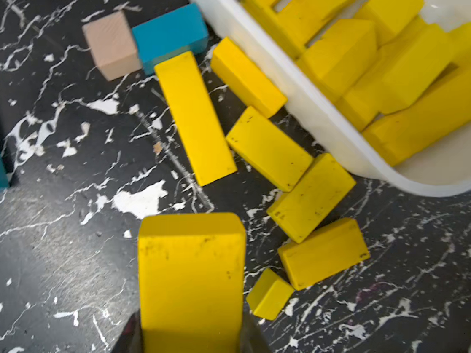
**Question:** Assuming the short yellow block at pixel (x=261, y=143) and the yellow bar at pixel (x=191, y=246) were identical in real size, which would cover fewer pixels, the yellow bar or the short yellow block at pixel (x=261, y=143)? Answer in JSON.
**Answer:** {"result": "the short yellow block"}

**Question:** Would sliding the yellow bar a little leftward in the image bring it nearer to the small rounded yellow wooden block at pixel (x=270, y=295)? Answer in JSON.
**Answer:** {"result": "no"}

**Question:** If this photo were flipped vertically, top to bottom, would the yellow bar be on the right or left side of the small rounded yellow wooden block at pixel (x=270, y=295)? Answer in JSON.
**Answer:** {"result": "left"}

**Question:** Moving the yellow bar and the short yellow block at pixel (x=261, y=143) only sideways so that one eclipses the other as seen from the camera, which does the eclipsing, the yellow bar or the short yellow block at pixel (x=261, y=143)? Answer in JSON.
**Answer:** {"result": "the yellow bar"}

